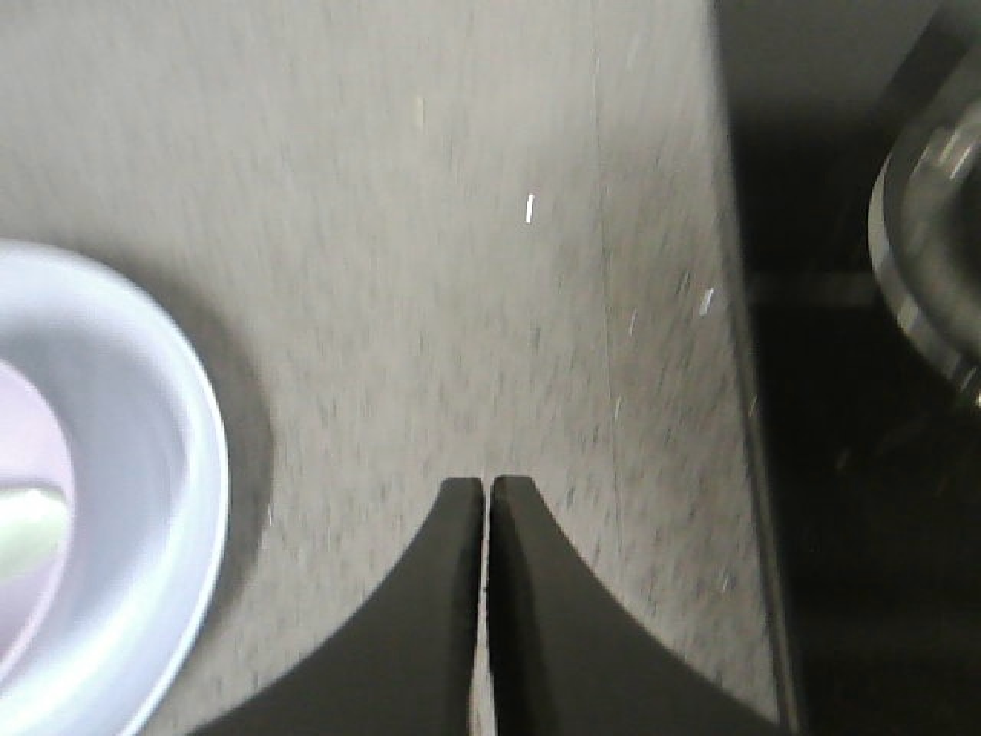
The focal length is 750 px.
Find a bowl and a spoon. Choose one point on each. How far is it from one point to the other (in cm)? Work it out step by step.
Bowl: pixel (111, 361), depth ≈ 32.0 cm
Spoon: pixel (32, 506), depth ≈ 29.3 cm
Difference in the image plane ≈ 5.8 cm
Depth difference = 32.0 − 29.3 = 2.7 cm
Distance = √(difference in the image plane² + depth difference²) = √(5.8² + 2.7²) = 6.4 cm
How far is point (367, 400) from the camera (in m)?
0.32
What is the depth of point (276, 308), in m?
0.34
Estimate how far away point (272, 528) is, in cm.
30.2
